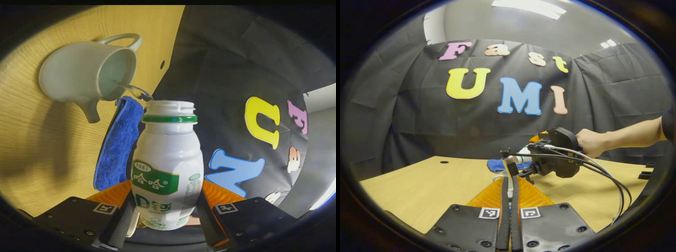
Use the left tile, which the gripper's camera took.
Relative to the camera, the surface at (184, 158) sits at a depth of 78 millimetres.
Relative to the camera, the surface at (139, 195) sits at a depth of 86 millimetres.
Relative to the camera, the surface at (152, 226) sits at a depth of 88 millimetres.
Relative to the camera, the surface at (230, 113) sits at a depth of 570 millimetres.
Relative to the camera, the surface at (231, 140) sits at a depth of 546 millimetres.
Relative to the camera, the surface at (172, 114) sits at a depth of 82 millimetres.
